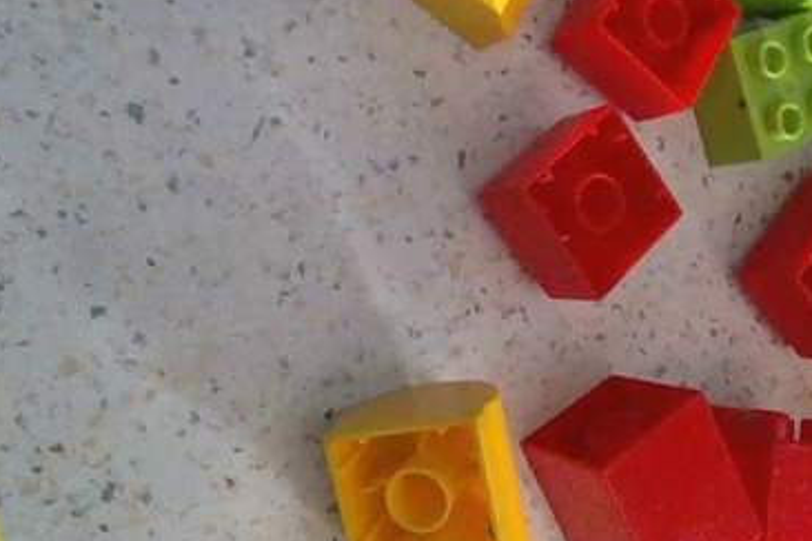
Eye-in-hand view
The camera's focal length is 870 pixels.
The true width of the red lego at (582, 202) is 4 cm.
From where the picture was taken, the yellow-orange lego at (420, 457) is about 16 cm away.
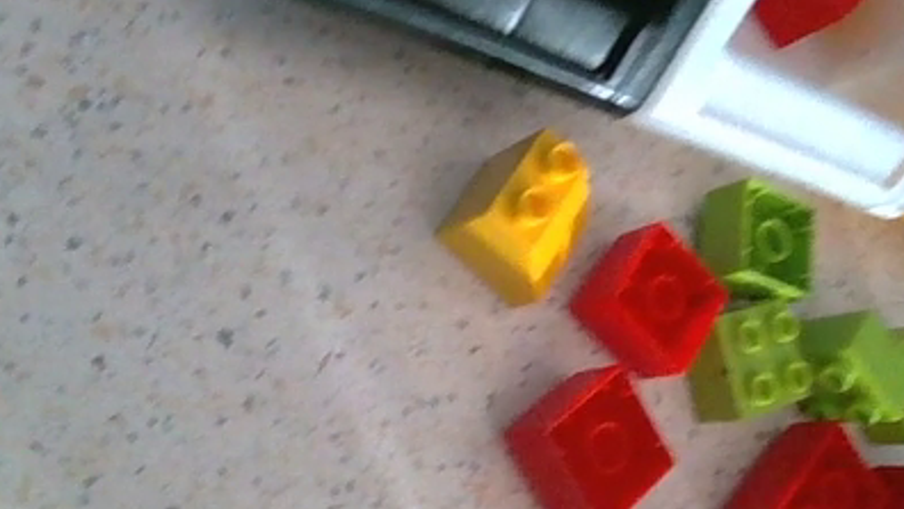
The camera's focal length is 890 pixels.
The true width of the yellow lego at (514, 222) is 3 cm.
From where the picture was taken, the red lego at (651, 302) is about 25 cm away.
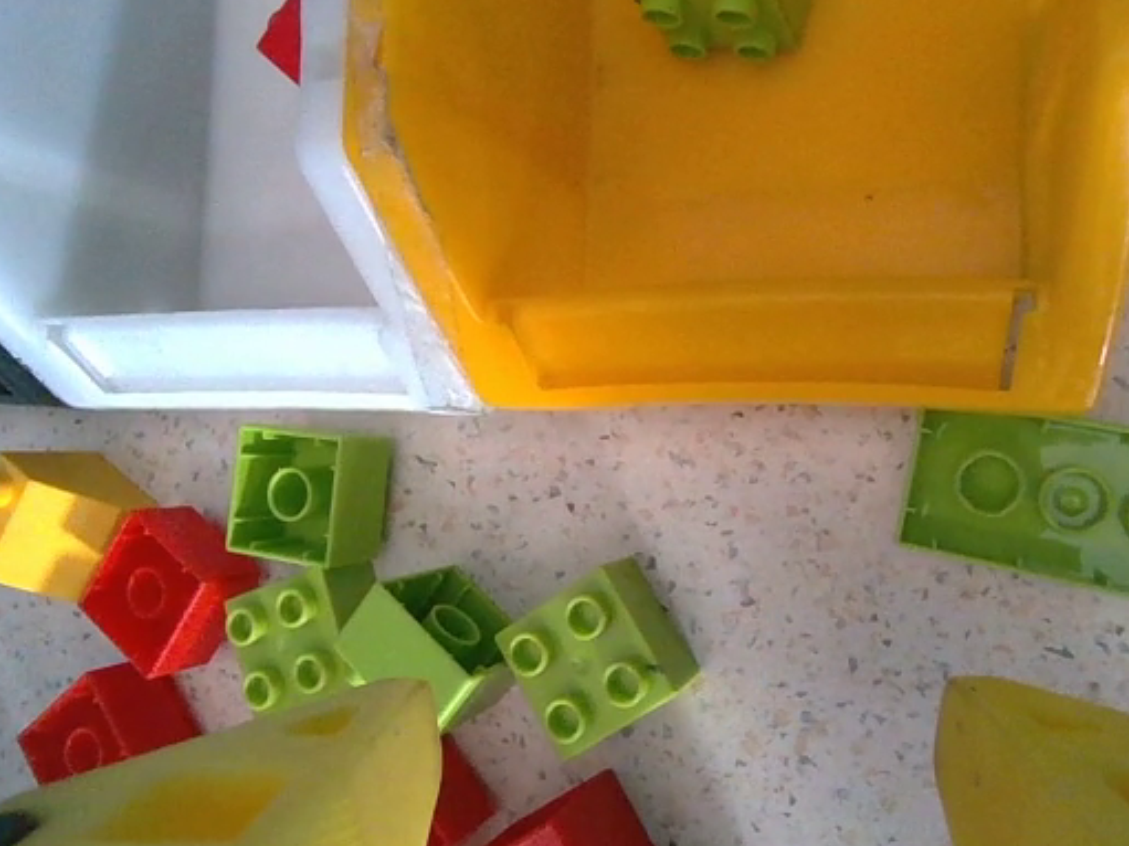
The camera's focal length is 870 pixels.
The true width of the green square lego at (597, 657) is 4 cm.
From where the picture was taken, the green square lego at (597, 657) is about 19 cm away.
